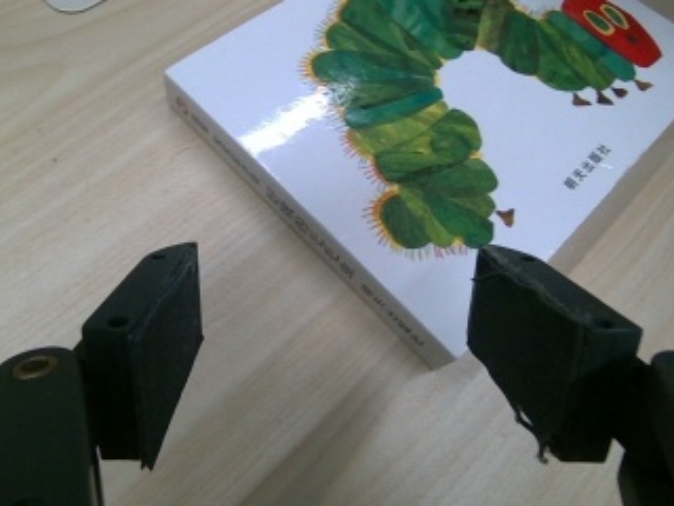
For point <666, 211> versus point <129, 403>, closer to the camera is point <129, 403>.
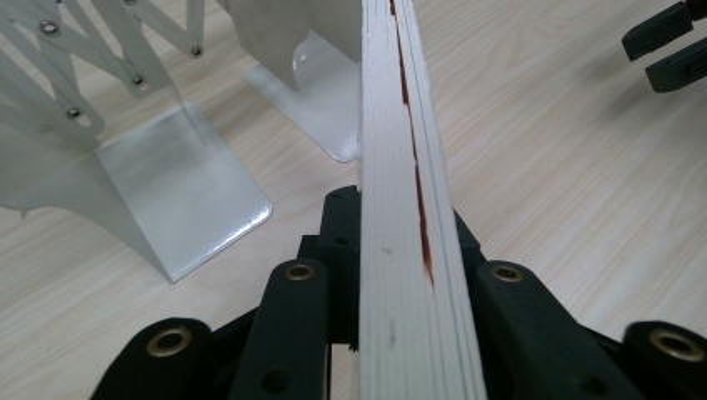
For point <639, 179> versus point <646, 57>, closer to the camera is point <639, 179>.
